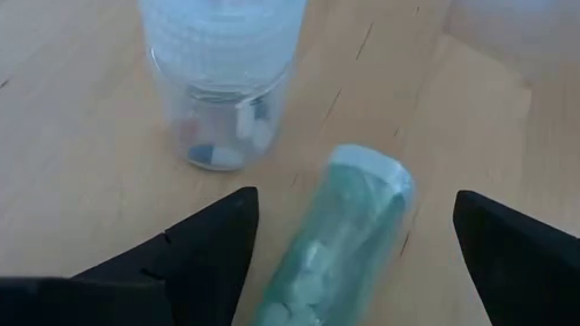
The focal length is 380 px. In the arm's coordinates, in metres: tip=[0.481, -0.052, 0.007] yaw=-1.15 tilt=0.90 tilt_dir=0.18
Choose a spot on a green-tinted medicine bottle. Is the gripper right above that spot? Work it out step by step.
Green-tinted medicine bottle: at (336, 245)
Going straight down, the gripper lands at: (357, 210)
Offset right in the picture ≈ -0.007 m
Offset up in the picture ≈ -0.011 m
Picture right, in the arm's axes = (cos(yaw), sin(yaw)) = (cos(-1.15), sin(-1.15)) = (0.408, -0.913)
Picture up, in the arm's axes = (-sin(yaw), cos(yaw)) = (0.913, 0.408)
Move = offset right × picture right + offset up × picture up = -0.007 × (0.408, -0.913) + (-0.011) × (0.913, 0.408) = (-0.013, 0.002) m
New position = tip + move = (0.481, -0.052) + (-0.013, 0.002) = (0.468, -0.050) m
Distance to move = √((-0.013)² + 0.002²) = 0.013 m
Lined up (within 0.02 m)? 0.013 < 0.02, so yes
